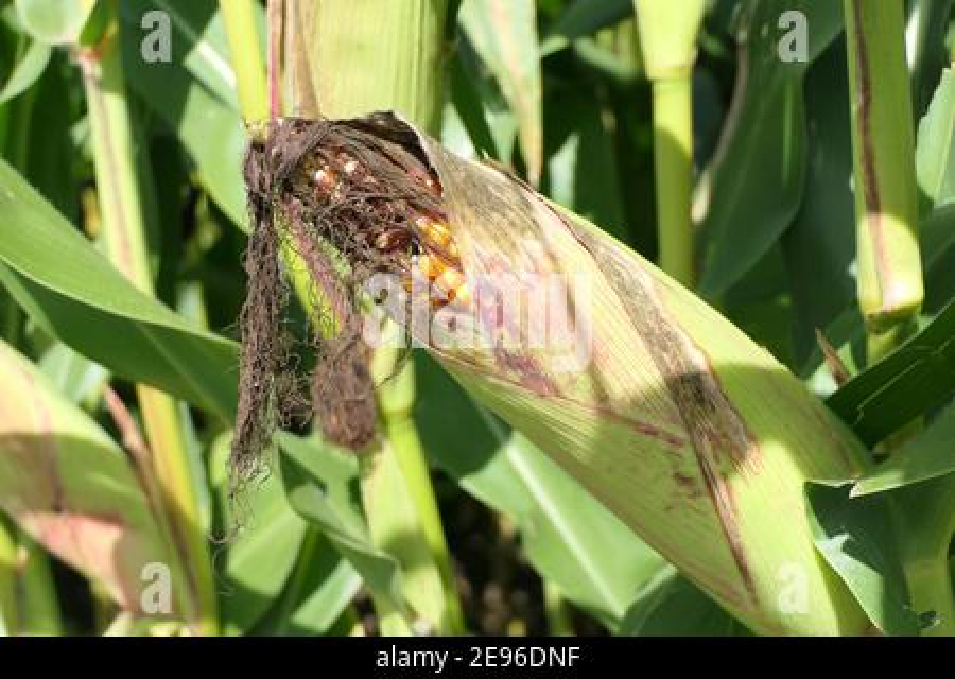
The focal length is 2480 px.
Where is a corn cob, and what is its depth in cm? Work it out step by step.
Location: (631, 387)
Opposite edges: (304, 124), (869, 624)
Span in pixels = √((869 − 304)² + (624 − 124)²) = 754 px
True span ≈ 19.0 cm
Depth = focal length × true span / span in pixels = 2480 × 19.0 / 754 = 62.5 cm
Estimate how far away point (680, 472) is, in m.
0.631
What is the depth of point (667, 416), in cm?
62.4
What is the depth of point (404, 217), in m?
0.600
